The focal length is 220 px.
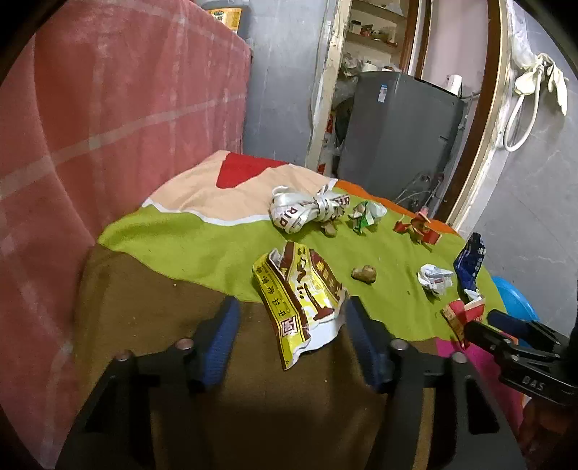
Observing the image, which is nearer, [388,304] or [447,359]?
[447,359]

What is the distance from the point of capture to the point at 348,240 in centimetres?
23.6

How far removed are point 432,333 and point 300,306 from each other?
13.1 cm

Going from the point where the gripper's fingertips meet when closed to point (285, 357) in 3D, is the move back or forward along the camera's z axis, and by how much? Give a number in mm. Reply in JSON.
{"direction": "back", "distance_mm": 25}

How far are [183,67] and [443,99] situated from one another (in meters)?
1.225

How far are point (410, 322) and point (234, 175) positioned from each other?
0.226 meters

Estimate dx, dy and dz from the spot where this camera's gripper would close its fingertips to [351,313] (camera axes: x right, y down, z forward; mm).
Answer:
(32, 1, -23)

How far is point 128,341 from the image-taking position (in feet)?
0.274

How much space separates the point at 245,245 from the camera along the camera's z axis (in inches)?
6.37

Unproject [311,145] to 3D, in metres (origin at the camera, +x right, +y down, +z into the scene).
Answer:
(0.067, -0.302, 0.637)

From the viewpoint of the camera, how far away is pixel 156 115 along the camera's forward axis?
14.7 centimetres

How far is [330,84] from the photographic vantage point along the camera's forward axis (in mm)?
514

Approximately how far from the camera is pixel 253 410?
8.6 cm

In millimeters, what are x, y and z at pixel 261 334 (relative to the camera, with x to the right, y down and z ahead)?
(-16, 50, 115)

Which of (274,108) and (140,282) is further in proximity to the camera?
(274,108)

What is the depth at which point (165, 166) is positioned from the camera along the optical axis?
0.189 meters

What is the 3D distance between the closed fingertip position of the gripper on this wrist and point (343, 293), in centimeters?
3.6

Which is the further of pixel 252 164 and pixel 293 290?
pixel 252 164

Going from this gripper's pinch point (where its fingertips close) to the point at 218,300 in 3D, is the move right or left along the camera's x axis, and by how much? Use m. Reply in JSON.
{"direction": "left", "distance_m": 0.041}

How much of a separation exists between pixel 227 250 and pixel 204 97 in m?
0.228

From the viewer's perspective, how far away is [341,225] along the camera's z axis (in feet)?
0.832

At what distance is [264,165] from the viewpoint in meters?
0.277

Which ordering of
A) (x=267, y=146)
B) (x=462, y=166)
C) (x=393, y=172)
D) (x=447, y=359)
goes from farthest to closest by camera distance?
(x=393, y=172) → (x=462, y=166) → (x=267, y=146) → (x=447, y=359)

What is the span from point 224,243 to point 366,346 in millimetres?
116

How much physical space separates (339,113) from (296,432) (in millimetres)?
1700

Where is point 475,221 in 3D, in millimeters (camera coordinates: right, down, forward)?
(881, -104, 775)

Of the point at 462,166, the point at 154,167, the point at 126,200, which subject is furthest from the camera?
the point at 462,166
